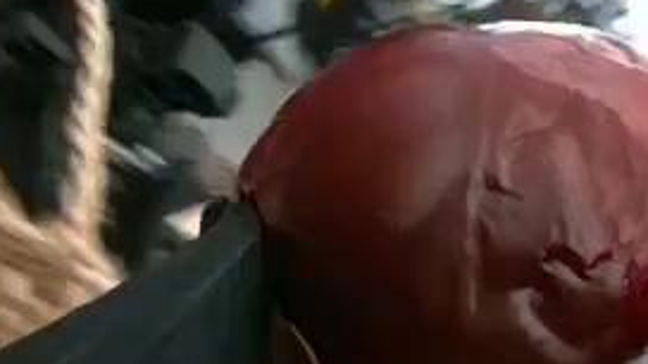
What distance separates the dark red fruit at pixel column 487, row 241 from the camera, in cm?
9.3 cm
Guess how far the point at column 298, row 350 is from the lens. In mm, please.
105 mm
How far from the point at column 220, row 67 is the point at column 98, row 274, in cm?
18.8 cm
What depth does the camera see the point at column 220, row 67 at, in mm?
486 mm
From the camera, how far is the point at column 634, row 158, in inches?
3.8 in
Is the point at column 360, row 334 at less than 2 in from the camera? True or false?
false
